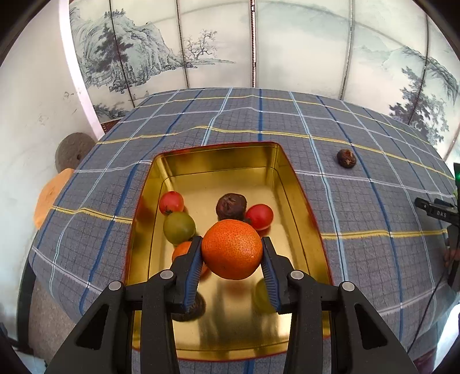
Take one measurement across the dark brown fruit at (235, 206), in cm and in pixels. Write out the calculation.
Real size ≈ 3.4 cm
Edge pixels: (216, 206), (246, 206)
Size in pixels = 246 - 216 = 30 px
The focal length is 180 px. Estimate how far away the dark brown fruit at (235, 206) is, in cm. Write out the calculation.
Distance = focal length × real size / size in pixels = 180 × 3.4 / 30 = 20.4 cm
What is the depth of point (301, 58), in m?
0.62
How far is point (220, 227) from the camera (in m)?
0.10
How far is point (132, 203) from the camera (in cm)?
23.3
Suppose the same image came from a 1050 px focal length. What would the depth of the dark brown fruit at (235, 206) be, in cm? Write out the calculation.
Distance = focal length × real size / size in pixels = 1050 × 3.4 / 30 = 119.0 cm
